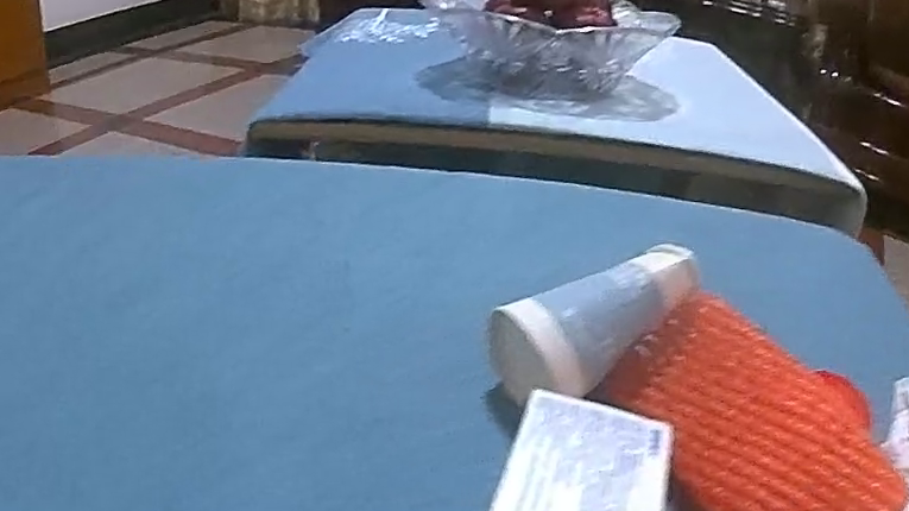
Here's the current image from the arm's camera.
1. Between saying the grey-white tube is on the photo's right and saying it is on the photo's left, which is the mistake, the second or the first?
the second
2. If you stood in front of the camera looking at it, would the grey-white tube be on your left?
yes
